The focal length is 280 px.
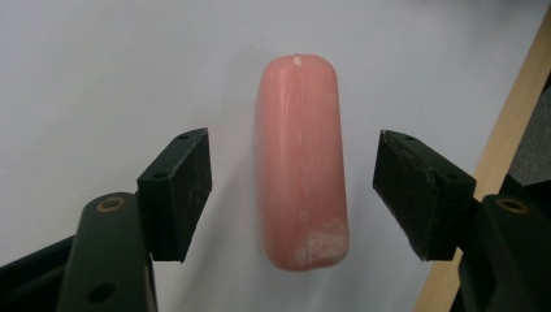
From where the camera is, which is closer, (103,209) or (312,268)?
(103,209)

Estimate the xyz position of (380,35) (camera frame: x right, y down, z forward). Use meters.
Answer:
(0.065, -0.075, 0.174)

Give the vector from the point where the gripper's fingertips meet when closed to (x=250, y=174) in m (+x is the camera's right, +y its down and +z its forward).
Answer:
(-0.018, 0.014, 0.042)

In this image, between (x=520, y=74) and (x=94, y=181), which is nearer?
(x=94, y=181)

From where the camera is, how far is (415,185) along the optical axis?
0.271ft

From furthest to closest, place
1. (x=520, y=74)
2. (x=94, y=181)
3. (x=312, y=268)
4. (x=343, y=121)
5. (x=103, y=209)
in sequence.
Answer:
(x=520, y=74) > (x=343, y=121) > (x=94, y=181) > (x=312, y=268) > (x=103, y=209)

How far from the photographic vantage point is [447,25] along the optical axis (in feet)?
0.60

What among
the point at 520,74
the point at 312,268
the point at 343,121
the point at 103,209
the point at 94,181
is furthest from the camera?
the point at 520,74

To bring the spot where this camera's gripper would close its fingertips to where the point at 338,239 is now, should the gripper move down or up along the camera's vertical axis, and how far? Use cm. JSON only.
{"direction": "down", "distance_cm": 3.3}

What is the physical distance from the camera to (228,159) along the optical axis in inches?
5.88

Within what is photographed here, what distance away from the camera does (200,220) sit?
14.2 cm

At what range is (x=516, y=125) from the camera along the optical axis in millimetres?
179

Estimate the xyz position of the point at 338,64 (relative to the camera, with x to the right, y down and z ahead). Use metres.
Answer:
(0.037, -0.054, 0.167)

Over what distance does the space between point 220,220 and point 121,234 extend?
8.4 centimetres

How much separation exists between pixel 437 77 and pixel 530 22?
3.52 inches

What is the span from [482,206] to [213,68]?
136 mm

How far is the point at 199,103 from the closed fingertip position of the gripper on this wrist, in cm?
6.8

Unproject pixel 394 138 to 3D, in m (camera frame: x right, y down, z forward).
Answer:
(0.042, -0.006, 0.099)

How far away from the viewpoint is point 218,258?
0.14 meters

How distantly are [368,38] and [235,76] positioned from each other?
85mm

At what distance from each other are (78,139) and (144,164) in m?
0.04

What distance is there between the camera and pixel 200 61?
6.12 inches

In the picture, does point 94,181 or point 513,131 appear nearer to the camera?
point 94,181

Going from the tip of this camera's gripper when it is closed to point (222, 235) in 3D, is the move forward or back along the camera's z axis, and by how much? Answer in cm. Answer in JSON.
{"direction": "forward", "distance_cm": 3.5}

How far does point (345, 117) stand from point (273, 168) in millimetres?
78

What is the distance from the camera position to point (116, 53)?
150 mm

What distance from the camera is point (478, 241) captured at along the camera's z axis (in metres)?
0.07
